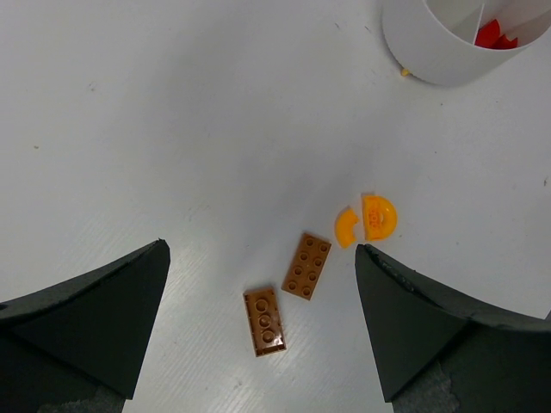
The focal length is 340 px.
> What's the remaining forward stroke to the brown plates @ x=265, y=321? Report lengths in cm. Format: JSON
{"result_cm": 4.9}
